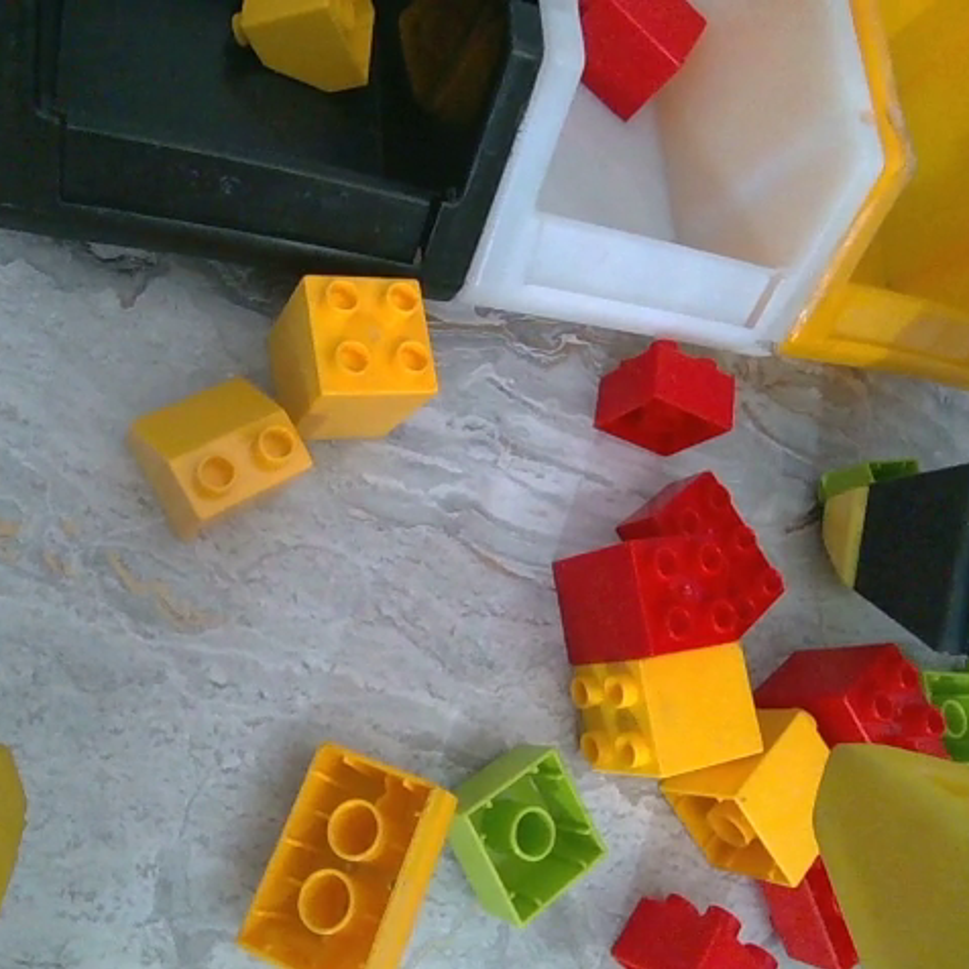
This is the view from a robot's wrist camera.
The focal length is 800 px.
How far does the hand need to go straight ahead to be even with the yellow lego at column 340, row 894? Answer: 5.3 cm.
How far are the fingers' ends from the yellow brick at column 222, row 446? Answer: 11.4 cm.
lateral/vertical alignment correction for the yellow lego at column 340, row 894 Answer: Left 1.7 cm / down 8.7 cm.
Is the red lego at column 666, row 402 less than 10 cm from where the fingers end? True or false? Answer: False.
